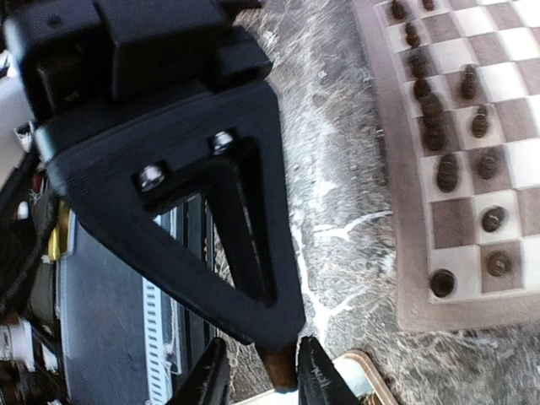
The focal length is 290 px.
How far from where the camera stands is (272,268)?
0.080 metres

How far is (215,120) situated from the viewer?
0.069m

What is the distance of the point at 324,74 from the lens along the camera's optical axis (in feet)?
0.836

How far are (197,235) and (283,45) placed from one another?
23.3cm

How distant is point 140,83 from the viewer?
5.5 cm

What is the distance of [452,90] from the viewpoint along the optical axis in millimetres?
163

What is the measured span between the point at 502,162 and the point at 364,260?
4.83 inches

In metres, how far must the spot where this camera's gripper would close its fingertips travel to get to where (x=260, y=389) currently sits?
0.181

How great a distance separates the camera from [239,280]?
94 millimetres

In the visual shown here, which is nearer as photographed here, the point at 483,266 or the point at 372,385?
the point at 483,266

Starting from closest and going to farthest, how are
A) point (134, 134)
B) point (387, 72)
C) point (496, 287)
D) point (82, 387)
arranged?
point (134, 134), point (496, 287), point (387, 72), point (82, 387)

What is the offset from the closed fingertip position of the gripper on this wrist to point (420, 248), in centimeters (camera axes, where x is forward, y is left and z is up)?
(6.9, -10.0, 2.3)

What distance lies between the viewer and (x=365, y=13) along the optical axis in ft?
0.697

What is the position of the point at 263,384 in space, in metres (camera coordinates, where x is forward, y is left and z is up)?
(0.229, -0.002, -0.165)

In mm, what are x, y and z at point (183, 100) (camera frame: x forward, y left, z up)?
(65, 19, 25)

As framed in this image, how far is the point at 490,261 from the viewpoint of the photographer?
5.27 inches

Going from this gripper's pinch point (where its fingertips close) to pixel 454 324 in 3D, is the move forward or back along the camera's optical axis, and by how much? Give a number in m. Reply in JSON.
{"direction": "forward", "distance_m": 0.046}

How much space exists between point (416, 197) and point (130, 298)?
363mm

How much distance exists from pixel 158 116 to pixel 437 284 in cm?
17.4

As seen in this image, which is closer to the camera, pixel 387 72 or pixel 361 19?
pixel 387 72

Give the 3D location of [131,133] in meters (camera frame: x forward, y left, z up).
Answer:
(0.057, 0.028, 0.015)

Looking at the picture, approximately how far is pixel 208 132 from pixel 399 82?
18.2cm

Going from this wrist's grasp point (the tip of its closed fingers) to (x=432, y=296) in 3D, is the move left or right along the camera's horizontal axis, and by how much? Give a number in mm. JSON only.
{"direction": "right", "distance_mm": 105}

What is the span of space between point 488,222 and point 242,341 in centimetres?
15.7

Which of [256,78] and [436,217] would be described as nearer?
[256,78]

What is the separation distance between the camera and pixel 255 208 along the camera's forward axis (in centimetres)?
8.3

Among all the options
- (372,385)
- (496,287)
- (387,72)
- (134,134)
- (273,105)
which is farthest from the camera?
(387,72)
